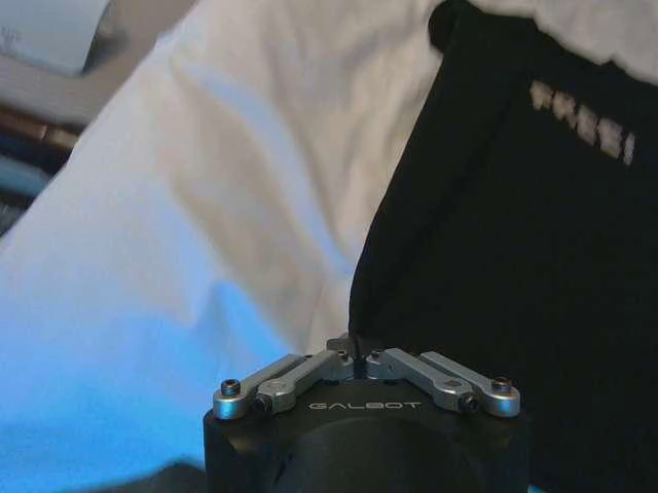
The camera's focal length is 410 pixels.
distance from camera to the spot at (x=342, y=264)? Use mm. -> 341 millimetres
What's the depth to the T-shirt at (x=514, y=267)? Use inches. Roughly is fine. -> 15 inches
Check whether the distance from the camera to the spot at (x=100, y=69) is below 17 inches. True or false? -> False
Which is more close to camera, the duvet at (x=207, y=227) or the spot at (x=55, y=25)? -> The duvet at (x=207, y=227)
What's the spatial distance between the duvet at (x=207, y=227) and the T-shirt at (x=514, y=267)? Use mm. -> 272 millimetres
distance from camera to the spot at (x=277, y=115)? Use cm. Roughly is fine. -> 38 centimetres
